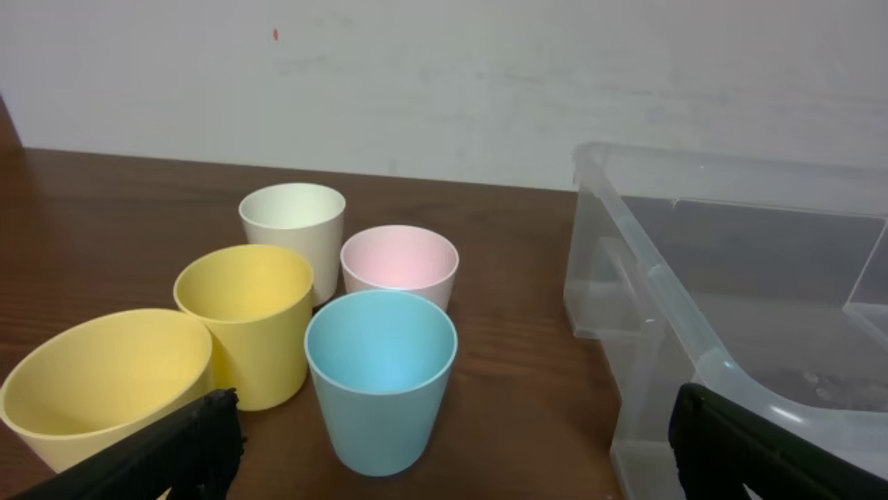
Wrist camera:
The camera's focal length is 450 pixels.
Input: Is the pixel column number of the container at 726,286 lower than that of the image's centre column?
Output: no
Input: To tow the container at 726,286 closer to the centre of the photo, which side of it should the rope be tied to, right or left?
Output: left
